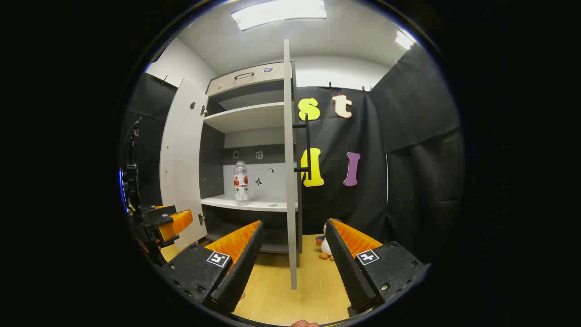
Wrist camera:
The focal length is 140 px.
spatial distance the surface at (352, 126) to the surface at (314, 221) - 100.2 cm
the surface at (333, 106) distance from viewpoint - 105.6 cm
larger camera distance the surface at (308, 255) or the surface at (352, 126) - the surface at (352, 126)
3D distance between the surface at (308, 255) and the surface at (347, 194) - 69.0 cm
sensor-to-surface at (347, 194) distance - 108.3 cm
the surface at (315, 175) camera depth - 109.0 cm
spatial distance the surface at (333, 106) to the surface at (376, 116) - 46.0 cm
